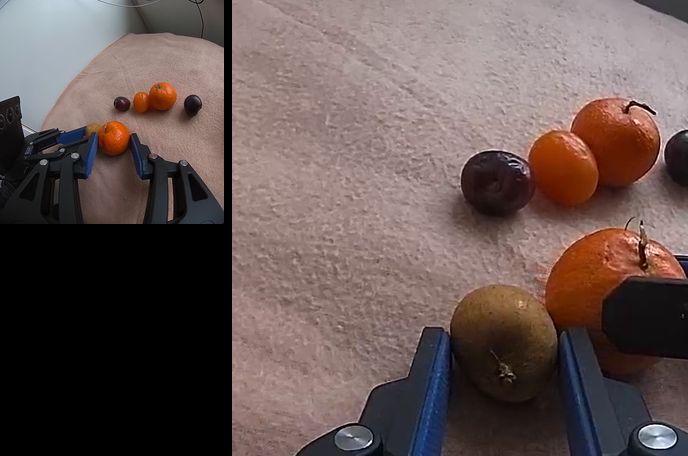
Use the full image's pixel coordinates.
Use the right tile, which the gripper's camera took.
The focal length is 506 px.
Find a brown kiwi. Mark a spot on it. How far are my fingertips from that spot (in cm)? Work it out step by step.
Where the fingertips would meet: at (504, 344), depth ~ 13.1 cm
Brown kiwi: at (505, 342), depth ~ 11.5 cm
Ahead = object depth - fingertip depth = 11.5 - 13.1 = -1.6 cm
Right of the fingertips ~ 0.0 cm
Down from the fingertips ~ -0.5 cm
Straight-line distance = sqrt(ahead**2 + right**2 + down**2) = sqrt((-1.6)**2 + 0.0**2 + (-0.5)**2) = 1.7 cm
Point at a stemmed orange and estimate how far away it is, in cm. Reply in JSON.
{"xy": [602, 279], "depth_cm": 12.6}
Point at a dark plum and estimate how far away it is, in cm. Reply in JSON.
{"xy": [497, 182], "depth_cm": 16.1}
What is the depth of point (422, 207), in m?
0.161
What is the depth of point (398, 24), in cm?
22.9
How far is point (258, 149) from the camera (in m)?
0.152
